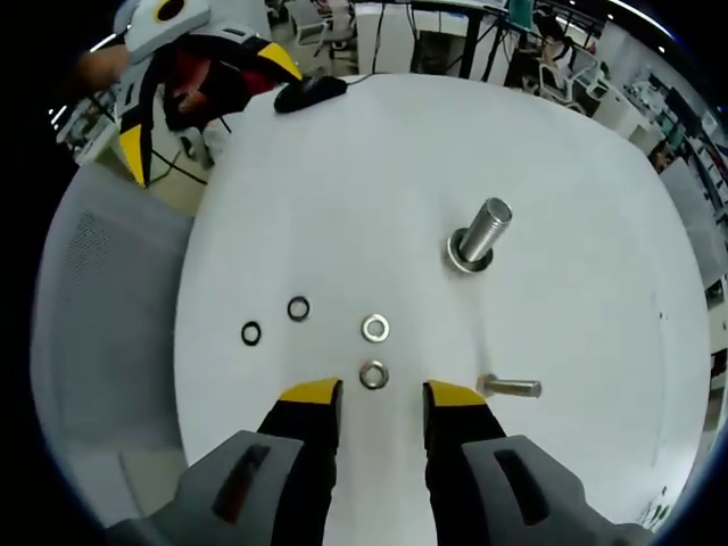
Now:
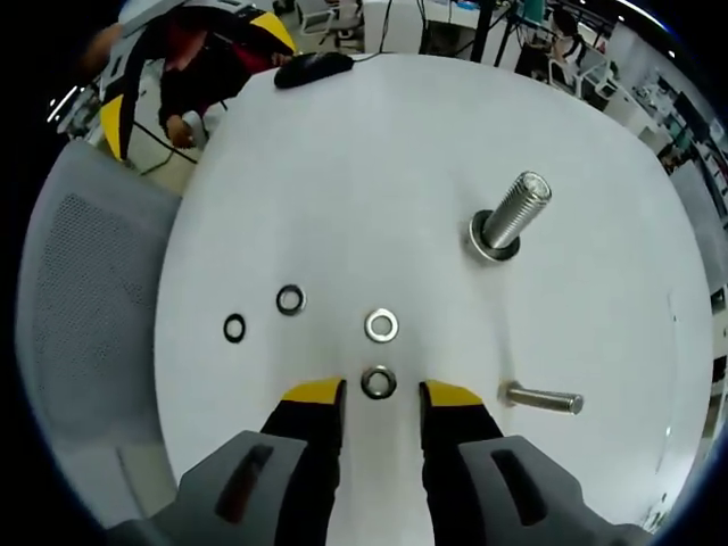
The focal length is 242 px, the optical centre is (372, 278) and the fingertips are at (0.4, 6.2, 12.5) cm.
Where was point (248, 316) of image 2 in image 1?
[263, 323]
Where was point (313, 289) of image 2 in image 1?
[317, 299]
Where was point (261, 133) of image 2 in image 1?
[265, 159]
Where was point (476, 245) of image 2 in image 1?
[453, 259]
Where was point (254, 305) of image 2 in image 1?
[267, 313]
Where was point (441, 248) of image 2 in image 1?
[424, 261]
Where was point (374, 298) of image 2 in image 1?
[368, 306]
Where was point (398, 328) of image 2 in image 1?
[390, 330]
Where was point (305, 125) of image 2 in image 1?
[305, 151]
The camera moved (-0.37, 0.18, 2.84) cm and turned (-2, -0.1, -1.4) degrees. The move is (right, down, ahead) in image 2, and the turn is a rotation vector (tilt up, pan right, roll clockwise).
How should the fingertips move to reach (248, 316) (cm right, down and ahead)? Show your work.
Match in image 1: (263, 323)
Lens distortion: too large to triangulate
Depth by eye ≈ 13.5 cm
Right of the camera ≈ -7.7 cm
Down from the camera ≈ 2.4 cm
Offset = (right, down, depth) - fingertips = (-7.7, 2.4, 13.5) - (0.4, 6.2, 12.5) = (-8.1, -3.8, 1.0) cm
Would the fingertips close on that exact spot? no
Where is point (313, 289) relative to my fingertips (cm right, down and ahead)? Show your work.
Match in image 1: (317, 299)
Lens distortion: small
With the camera's turn undone = (317, 299) rotated by (2, 0.1, 1.4) degrees = (317, 289)
Parallax in x = 317 - 313 = 4 px, too small to triangulate
Depth by eye ≈ 14.0 cm
Right of the camera = (x - centre x) × depth / focal length = (313 - 372) × 14.0 / 242 = -3.4 cm
Down from the camera = (y - centre y) × depth / focal length = (289 - 278) × 14.0 / 242 = 0.6 cm
Offset = (right, down, depth) - fingertips = (-3.4, 0.6, 14.0) - (0.4, 6.2, 12.5) = (-3.8, -5.6, 1.5) cm
Would the fingertips close on that exact spot? no
